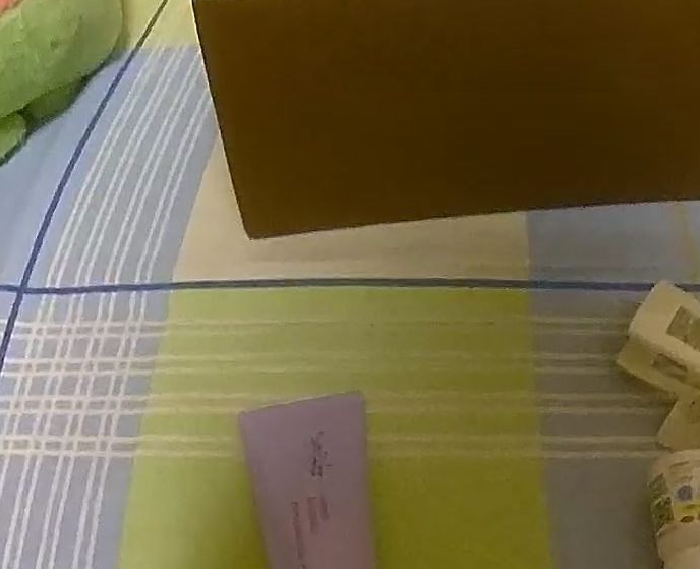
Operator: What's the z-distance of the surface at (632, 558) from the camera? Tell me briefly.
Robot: Roughly 22.6cm from the viewpoint.
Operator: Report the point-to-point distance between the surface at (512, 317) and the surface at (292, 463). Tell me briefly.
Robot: It comes to 10.5cm.
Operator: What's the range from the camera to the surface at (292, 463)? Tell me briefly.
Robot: Estimated at 24.5cm.
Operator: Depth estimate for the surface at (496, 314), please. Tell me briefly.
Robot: 29.1cm from the camera.
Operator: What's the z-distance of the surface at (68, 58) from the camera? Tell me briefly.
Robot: 35.9cm or so.
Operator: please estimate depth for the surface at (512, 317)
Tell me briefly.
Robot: Looks like 29.0cm.
